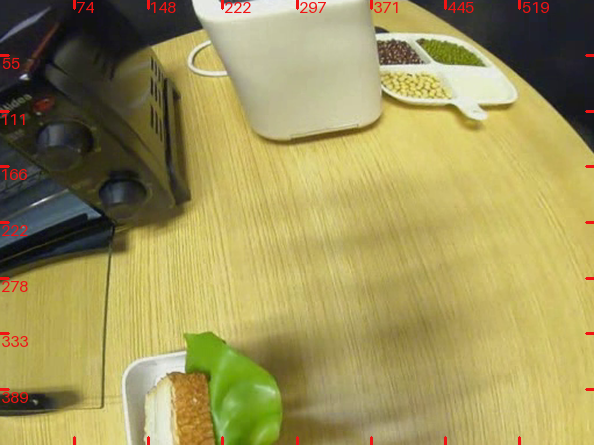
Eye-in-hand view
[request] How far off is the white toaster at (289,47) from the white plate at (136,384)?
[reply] 293 millimeters
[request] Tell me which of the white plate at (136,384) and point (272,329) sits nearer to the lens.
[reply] the white plate at (136,384)
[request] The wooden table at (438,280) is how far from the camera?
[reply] 270 millimeters
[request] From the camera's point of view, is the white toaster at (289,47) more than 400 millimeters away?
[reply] no
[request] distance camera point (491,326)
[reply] 246 millimeters
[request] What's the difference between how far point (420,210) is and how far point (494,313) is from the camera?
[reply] 54 millimeters
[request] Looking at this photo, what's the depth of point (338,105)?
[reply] 309 millimeters
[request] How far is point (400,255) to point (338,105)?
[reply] 148 millimeters
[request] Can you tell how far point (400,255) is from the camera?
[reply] 284 millimeters
